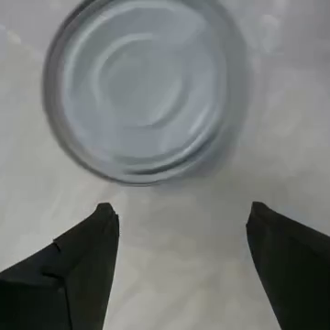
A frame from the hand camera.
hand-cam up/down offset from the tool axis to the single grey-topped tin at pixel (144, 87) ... up by 4.2 centimetres
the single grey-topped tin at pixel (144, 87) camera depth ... 15.6 centimetres
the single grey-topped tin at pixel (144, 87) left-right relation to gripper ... left
